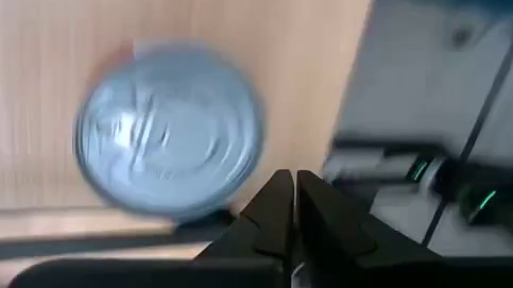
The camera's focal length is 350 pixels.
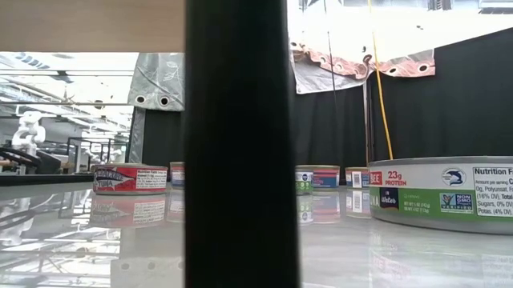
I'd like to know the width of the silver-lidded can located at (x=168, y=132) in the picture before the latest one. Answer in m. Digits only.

0.081

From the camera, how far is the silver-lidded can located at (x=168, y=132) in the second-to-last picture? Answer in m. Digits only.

0.153

